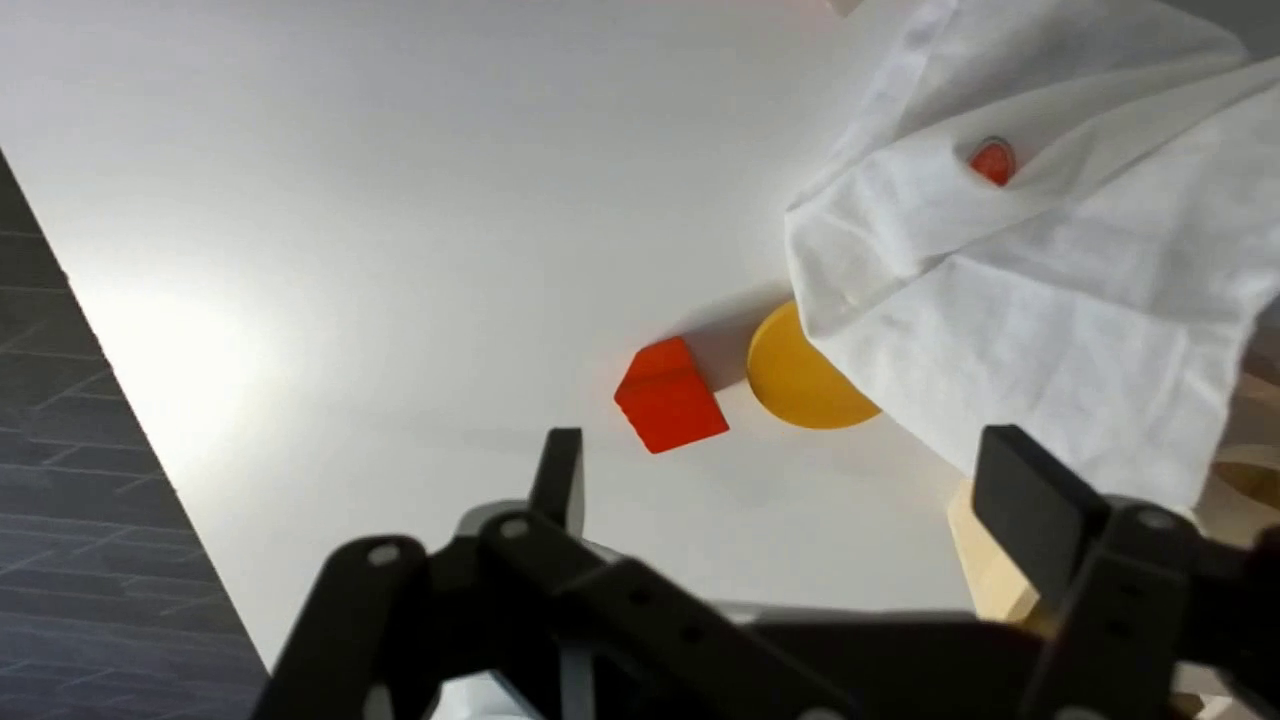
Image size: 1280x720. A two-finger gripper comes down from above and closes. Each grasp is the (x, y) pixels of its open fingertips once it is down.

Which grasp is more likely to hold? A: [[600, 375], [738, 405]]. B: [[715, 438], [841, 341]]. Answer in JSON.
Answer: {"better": "A", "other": "misses"}

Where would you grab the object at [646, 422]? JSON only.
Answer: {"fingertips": [[625, 431], [740, 333]]}

